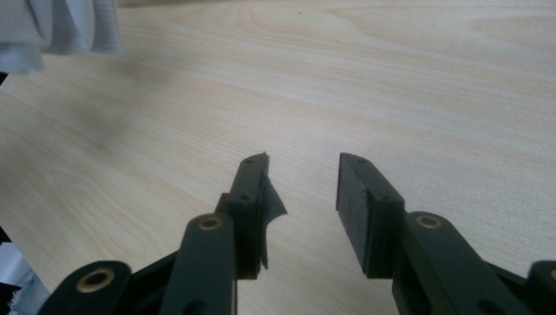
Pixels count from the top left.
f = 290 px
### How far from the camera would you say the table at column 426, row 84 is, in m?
0.146 meters

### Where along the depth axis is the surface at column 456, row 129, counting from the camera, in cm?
13.3 centimeters

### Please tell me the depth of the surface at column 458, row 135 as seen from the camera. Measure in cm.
13.2 centimeters

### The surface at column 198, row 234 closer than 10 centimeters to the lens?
Yes

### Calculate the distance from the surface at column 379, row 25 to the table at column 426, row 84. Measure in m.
0.051 meters

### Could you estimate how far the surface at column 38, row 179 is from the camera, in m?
0.261 meters

